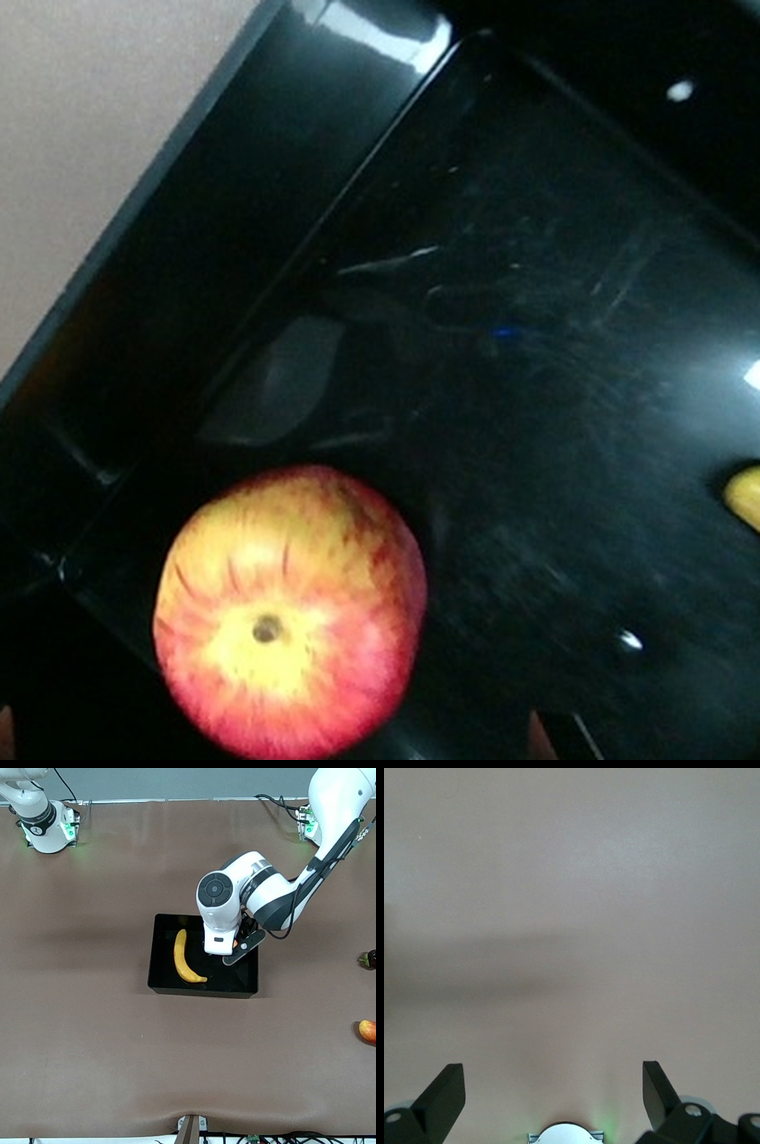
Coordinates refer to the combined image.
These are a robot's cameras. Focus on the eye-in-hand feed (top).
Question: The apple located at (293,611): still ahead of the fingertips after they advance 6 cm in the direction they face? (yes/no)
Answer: no

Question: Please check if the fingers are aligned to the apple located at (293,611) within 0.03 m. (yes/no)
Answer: yes

